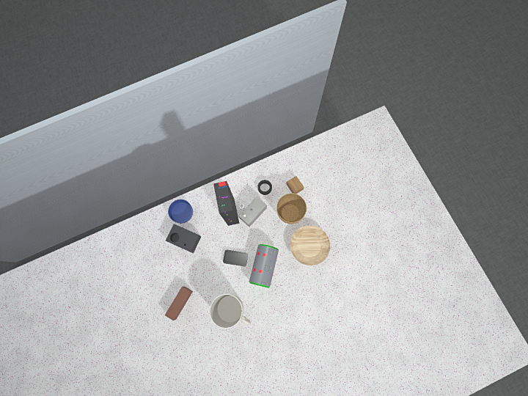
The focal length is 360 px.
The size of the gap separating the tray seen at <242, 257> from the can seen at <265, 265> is 1.0in.
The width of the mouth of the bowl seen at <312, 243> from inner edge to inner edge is 4.8in.
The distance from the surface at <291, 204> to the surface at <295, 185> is 2.5in.
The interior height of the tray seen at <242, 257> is 0.3in.
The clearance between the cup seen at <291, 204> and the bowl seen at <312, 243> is 0.7in.
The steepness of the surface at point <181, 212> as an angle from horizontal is 0 deg.
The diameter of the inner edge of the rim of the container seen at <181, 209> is 2.9in.
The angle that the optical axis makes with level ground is 76 deg.
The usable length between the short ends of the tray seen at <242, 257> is 2.6in.
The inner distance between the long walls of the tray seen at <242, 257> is 1.4in.
